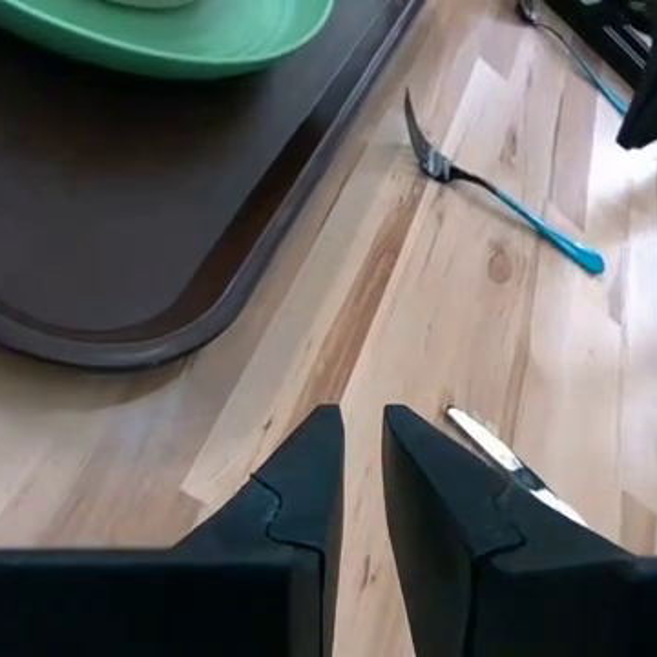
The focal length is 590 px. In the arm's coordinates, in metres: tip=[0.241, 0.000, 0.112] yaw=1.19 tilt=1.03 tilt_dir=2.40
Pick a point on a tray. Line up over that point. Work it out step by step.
Tray: pixel (0, 218)
Spot straight below the gripper: (167, 558)
Offset right in the image ≈ -0.080 m
Offset up in the image ≈ 0.105 m
Image right, in the arm's axes = (cos(yaw), sin(yaw)) = (cos(1.19), sin(1.19)) = (0.372, 0.928)
Image up, in the arm's axes = (-sin(yaw), cos(yaw)) = (-0.928, 0.372)
Move = offset right * image right + offset up * image up = -0.080 * (0.372, 0.928) + 0.105 * (-0.928, 0.372) = (-0.127, -0.035) m
Goal = tip + move = (0.241, 0.000) + (-0.127, -0.035) = (0.114, -0.035) m
Length of the move = sqrt((-0.127)^2 + (-0.035)^2) = 0.132 m
Lined up to begin with (within 0.02 m)? 0.132 >= 0.02, so no
